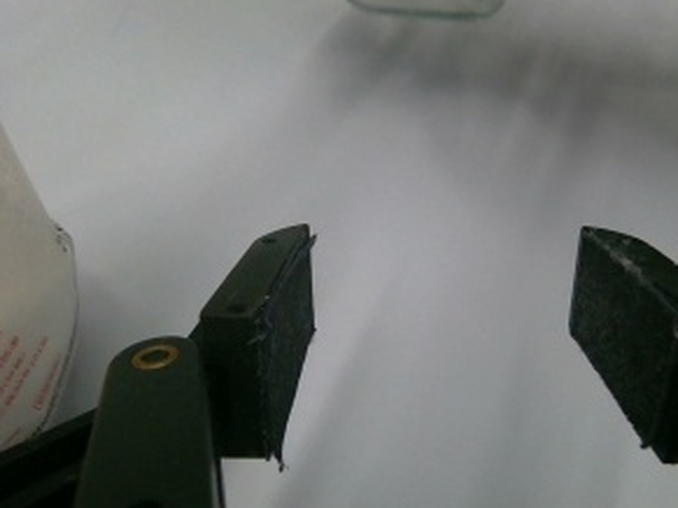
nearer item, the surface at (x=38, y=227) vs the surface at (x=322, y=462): the surface at (x=38, y=227)
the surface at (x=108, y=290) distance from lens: 18 cm
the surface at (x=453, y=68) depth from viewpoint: 27 cm
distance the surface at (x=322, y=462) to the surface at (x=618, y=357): 11 cm
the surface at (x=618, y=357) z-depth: 8 cm
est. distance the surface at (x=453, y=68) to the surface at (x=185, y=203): 16 cm
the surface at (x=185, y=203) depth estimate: 20 cm
